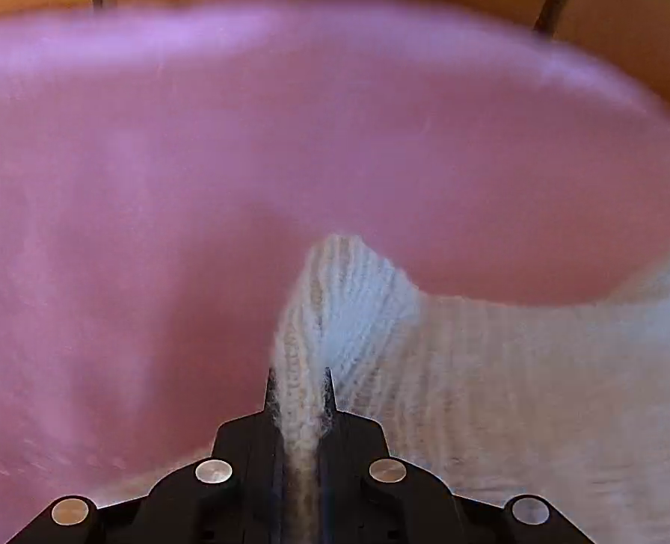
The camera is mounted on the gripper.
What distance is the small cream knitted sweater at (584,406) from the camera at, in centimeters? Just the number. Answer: 14.4
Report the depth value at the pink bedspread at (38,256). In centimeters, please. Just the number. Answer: 16.9
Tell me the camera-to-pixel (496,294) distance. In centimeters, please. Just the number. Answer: 19.8
